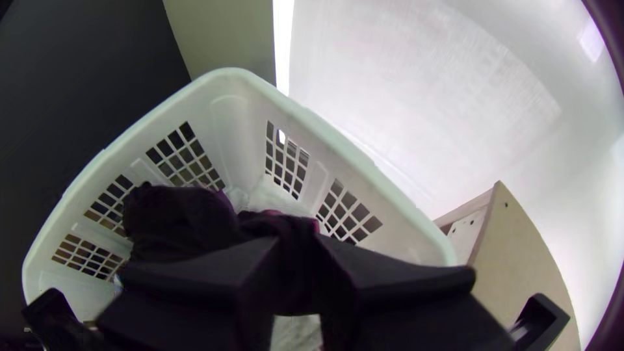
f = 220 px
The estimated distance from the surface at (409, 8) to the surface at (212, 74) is 282 millimetres.
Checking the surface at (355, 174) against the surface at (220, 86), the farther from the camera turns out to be the surface at (220, 86).
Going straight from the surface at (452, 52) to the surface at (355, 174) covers 201 millimetres.
